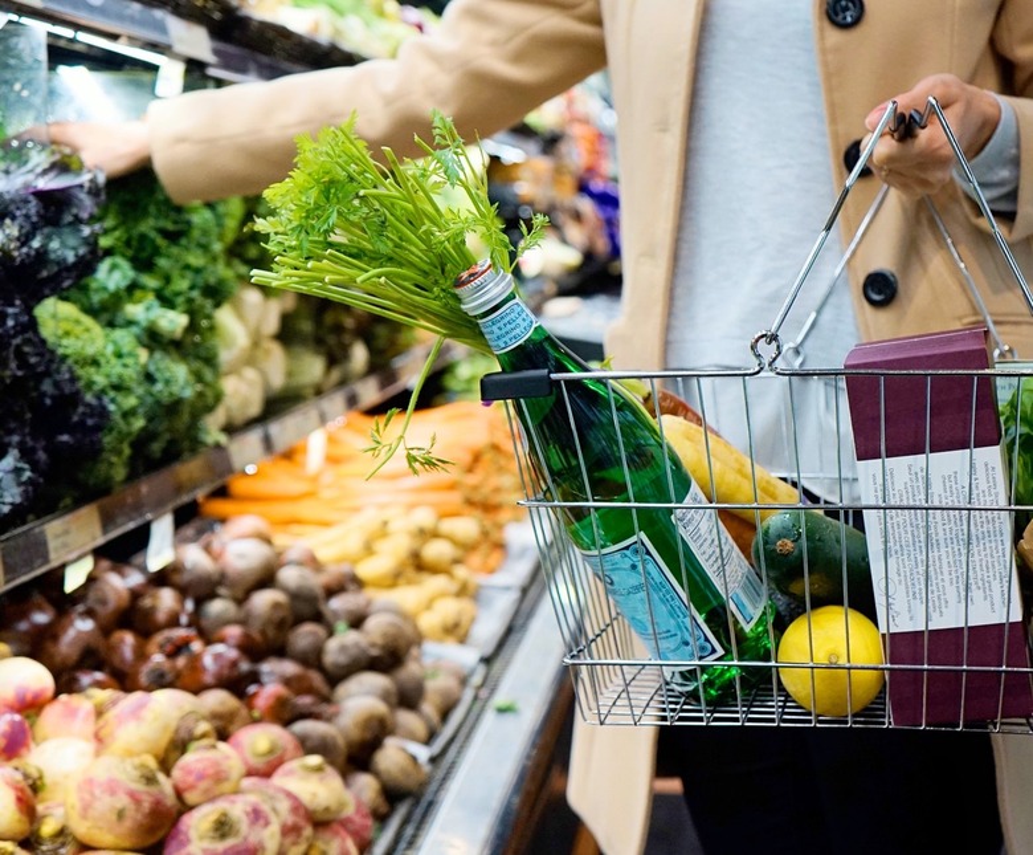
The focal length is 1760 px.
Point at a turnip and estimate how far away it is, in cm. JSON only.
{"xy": [227, 829], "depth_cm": 121.5}
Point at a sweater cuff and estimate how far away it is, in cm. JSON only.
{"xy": [996, 165], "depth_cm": 108.6}
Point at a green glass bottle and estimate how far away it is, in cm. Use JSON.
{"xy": [635, 536], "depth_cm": 91.9}
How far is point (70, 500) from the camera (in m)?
1.346
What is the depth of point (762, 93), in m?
1.270
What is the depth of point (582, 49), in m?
1.381
